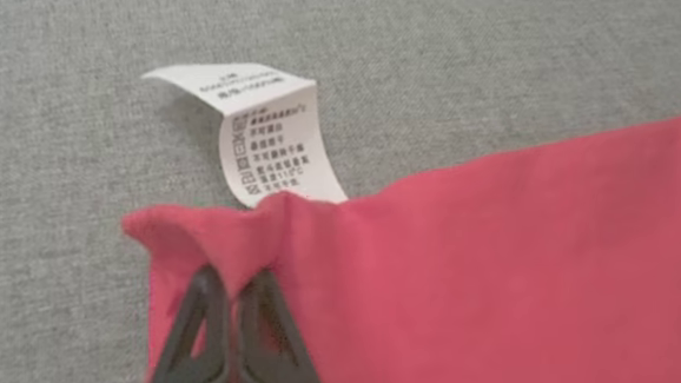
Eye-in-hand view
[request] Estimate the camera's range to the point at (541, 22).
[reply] 0.184 metres.
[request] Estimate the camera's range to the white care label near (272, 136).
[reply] 0.136 metres.
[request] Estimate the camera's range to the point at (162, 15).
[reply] 0.162 metres.
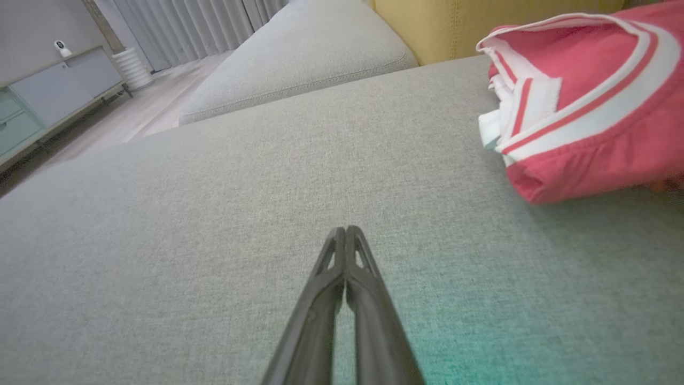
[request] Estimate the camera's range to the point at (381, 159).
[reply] 0.193 metres.
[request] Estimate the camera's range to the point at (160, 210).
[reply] 0.212 metres.
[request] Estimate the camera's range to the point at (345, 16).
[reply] 0.830 metres.
